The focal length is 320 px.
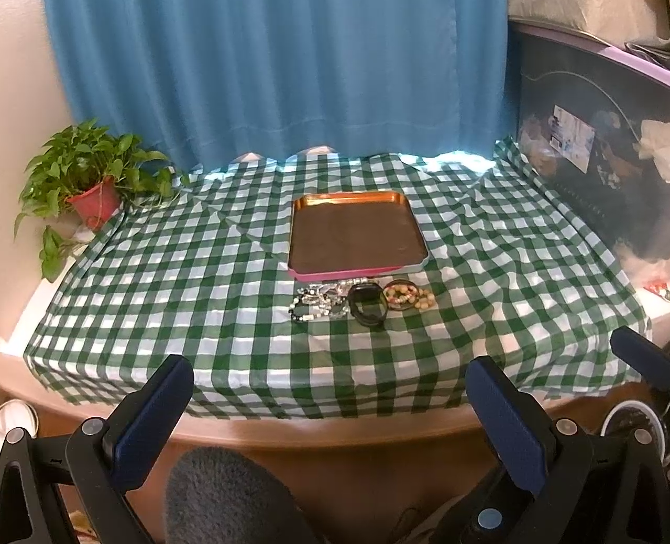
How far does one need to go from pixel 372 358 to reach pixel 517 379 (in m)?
0.251

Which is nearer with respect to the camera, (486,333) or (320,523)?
(486,333)

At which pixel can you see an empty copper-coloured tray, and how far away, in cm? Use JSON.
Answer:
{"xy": [413, 226], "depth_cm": 64.3}

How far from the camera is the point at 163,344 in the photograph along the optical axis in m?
0.467

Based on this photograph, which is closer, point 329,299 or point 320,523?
point 329,299

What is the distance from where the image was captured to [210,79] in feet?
2.226

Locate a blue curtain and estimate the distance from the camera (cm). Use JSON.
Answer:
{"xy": [273, 37], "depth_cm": 61.7}

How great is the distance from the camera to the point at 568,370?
450 millimetres

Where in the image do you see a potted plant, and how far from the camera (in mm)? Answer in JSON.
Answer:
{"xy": [89, 179], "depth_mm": 614}

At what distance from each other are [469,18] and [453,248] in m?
0.585

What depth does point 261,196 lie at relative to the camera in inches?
29.77

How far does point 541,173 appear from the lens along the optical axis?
0.706 metres

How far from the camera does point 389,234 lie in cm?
63.2

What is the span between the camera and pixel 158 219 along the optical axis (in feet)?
2.375

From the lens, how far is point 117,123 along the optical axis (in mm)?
682

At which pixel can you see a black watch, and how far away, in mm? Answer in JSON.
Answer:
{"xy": [368, 303], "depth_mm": 505}

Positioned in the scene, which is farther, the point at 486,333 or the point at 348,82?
the point at 348,82

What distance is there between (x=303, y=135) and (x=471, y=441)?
999 millimetres

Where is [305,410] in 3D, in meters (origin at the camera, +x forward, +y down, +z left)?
(0.495, 0.229, 0.047)

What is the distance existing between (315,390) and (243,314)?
0.174m

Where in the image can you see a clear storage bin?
(629, 159)

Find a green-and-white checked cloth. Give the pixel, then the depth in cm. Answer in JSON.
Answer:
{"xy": [222, 325], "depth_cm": 49.2}

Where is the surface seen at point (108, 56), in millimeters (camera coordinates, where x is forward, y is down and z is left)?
(552, -571, 605)
